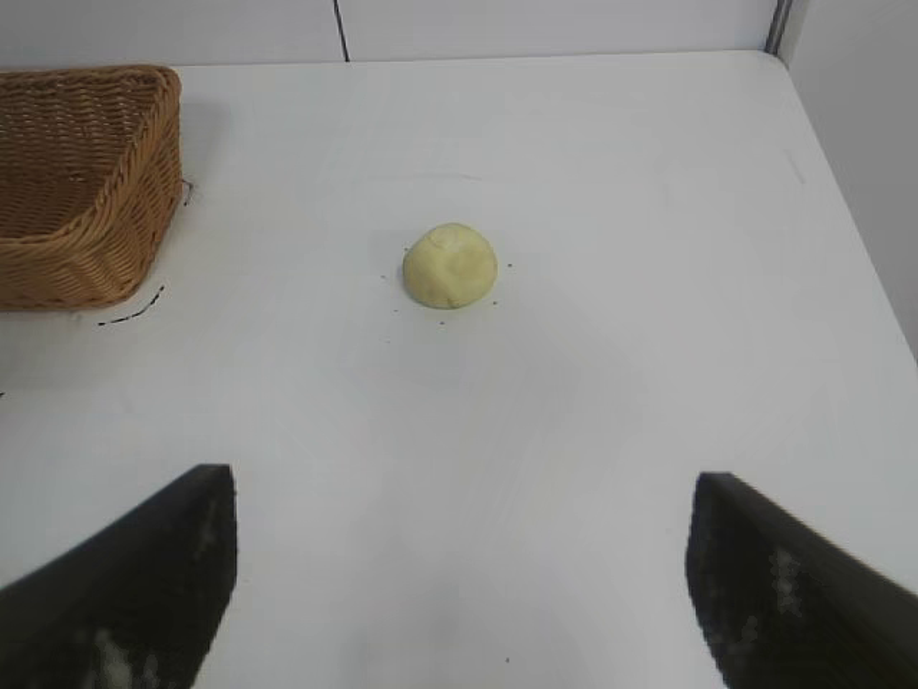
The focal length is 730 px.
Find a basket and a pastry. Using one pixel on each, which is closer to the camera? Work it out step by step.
Basket: at (79, 185), depth ≈ 57.7 cm
Pastry: at (448, 267), depth ≈ 46.8 cm
Compare the depths: 46.8 < 57.7
Answer: pastry
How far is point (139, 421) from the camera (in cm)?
43.1
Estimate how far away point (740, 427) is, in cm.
41.4
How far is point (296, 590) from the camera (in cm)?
35.7
